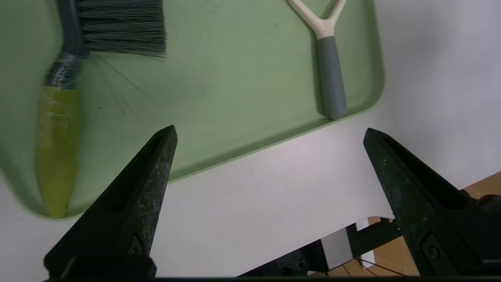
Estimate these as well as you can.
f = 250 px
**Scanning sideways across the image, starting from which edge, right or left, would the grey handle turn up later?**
left

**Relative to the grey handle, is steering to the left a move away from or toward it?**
away from

